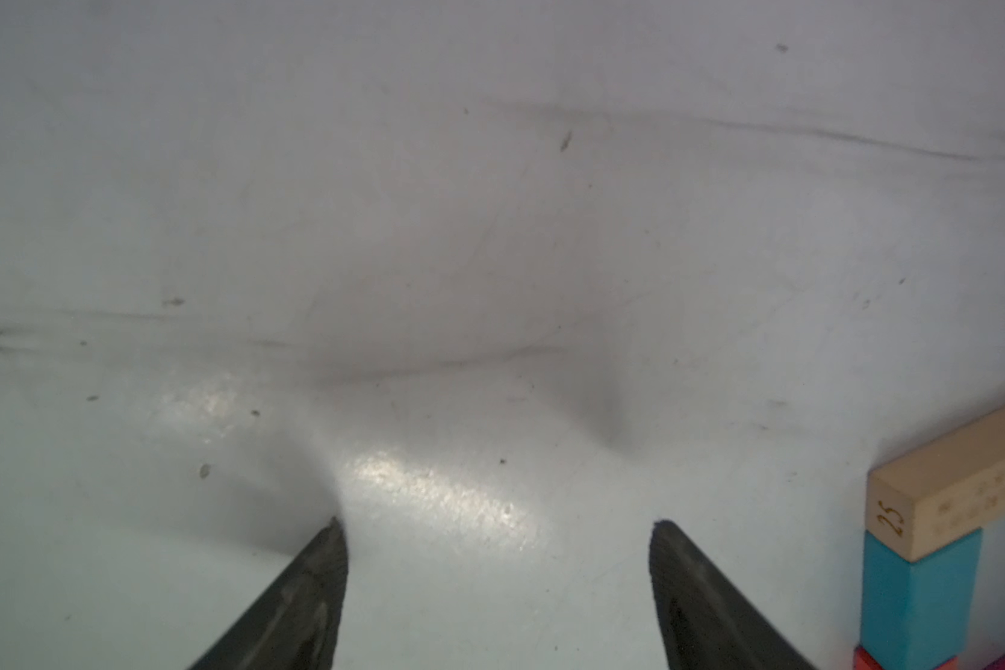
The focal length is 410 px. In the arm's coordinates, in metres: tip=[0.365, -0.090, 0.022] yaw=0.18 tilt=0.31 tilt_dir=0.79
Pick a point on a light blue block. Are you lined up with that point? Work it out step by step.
Light blue block: at (915, 596)
Spot straight below the gripper: (471, 506)
Offset right in the picture: about 0.148 m
Offset up in the picture: about -0.052 m
Picture right, in the arm's axes = (cos(yaw), sin(yaw)) = (cos(0.18), sin(0.18)) = (0.984, 0.179)
Picture up, in the arm's axes = (-sin(yaw), cos(yaw)) = (-0.179, 0.984)
Move = offset right * picture right + offset up * picture up = 0.148 * (0.984, 0.179) + (-0.052) * (-0.179, 0.984) = (0.155, -0.025) m
Target = tip + move = (0.365, -0.090) + (0.155, -0.025) = (0.520, -0.115) m
Length of the move = sqrt(0.155^2 + (-0.025)^2) = 0.157 m
Lined up (within 0.02 m)? 0.157 >= 0.02, so no
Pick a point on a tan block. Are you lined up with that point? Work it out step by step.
Tan block: at (947, 502)
Spot straight below the gripper: (471, 506)
Offset right in the picture: about 0.147 m
Offset up in the picture: about -0.017 m
Picture right, in the arm's axes = (cos(yaw), sin(yaw)) = (cos(0.18), sin(0.18)) = (0.984, 0.179)
Picture up, in the arm's axes = (-sin(yaw), cos(yaw)) = (-0.179, 0.984)
Move = offset right * picture right + offset up * picture up = 0.147 * (0.984, 0.179) + (-0.017) * (-0.179, 0.984) = (0.148, 0.010) m
Target = tip + move = (0.365, -0.090) + (0.148, 0.010) = (0.513, -0.080) m
Length of the move = sqrt(0.148^2 + 0.010^2) = 0.148 m
Lined up (within 0.02 m)? 0.148 >= 0.02, so no
